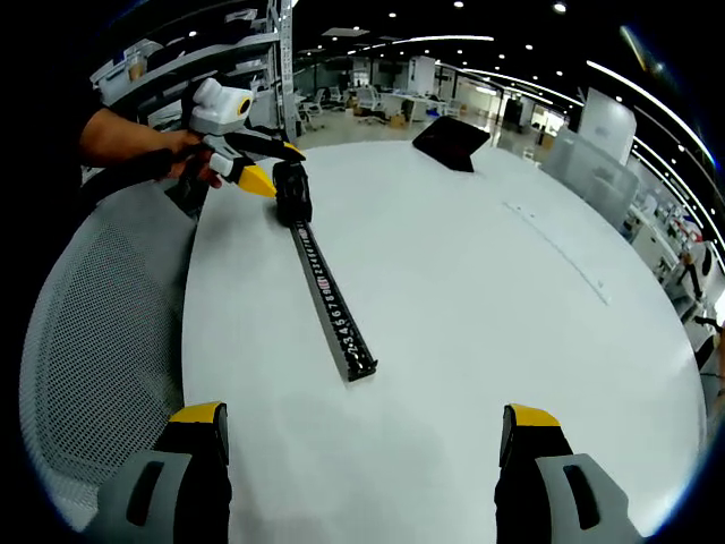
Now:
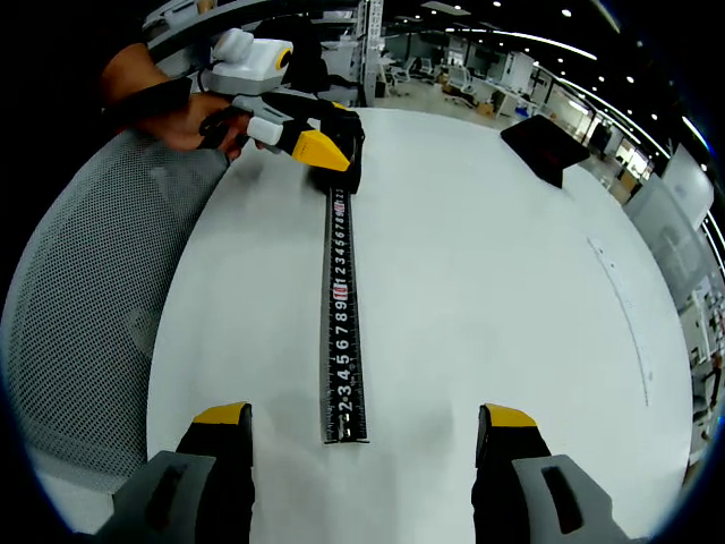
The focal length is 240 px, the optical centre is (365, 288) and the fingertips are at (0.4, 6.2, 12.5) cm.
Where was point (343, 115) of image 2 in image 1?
[288, 163]
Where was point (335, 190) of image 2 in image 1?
[296, 223]
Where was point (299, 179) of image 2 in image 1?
[264, 220]
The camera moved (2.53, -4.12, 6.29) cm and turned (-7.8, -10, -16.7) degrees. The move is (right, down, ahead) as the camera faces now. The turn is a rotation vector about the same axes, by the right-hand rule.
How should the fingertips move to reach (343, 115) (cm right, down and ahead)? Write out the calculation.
In image 1: (288, 163)
Lens distortion: too large to triangulate
Depth ≈ 20.9 cm
Right of the camera ≈ -2.3 cm
Down from the camera ≈ -18.8 cm
From the fingertips = (right, down, depth) - fingertips = (-2.3, -18.8, 20.9) - (0.4, 6.2, 12.5) = (-2.7, -25.0, 8.4) cm
Would closing now pinch that exact spot? no
